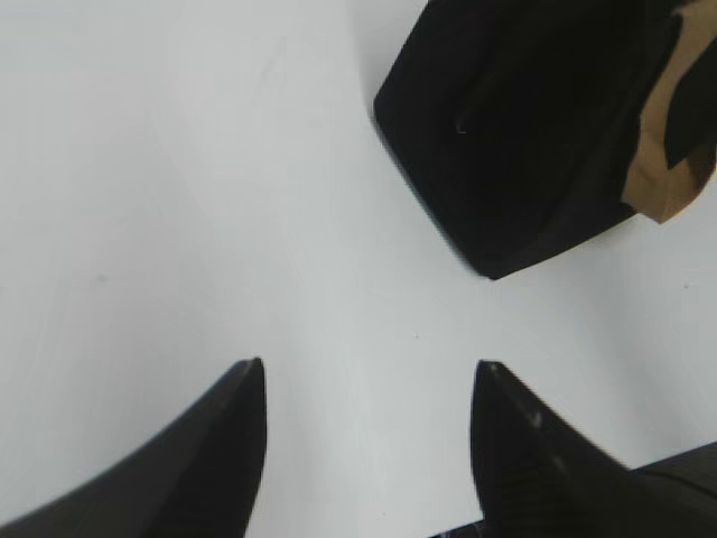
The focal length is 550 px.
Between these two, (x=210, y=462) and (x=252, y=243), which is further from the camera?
(x=252, y=243)

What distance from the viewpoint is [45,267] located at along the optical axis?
352 mm

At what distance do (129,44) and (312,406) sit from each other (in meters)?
0.306

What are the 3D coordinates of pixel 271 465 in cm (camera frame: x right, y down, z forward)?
(-5.2, 12.2, 32.0)

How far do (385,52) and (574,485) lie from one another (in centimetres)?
42.3

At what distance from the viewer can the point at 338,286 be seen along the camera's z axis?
0.365 m

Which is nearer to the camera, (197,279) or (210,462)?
(210,462)

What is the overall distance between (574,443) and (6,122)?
0.431 metres

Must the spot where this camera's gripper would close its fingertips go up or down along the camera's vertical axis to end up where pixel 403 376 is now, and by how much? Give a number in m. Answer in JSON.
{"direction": "down", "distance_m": 0.044}

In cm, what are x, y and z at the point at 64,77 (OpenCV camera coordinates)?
(-21.8, -12.9, 40.7)

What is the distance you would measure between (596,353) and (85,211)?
1.146 feet

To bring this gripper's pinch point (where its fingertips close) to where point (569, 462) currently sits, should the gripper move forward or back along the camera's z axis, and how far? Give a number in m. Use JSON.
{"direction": "back", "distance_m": 0.040}

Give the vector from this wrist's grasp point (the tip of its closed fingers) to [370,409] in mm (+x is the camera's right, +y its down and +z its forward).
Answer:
(3, 63, 216)

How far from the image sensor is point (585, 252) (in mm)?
389

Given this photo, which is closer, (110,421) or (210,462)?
(210,462)

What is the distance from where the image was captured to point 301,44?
441mm

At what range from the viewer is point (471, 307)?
1.202 feet

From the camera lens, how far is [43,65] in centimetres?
40.9

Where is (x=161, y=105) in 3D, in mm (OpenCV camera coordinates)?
(-146, -108, 406)

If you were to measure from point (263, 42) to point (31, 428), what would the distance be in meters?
0.314

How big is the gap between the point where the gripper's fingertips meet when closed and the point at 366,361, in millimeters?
230

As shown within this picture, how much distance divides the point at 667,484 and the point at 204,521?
13.34 inches

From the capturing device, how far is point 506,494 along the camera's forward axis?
0.316 feet

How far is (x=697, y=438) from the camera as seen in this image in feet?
1.125

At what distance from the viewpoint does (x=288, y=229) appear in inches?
14.85
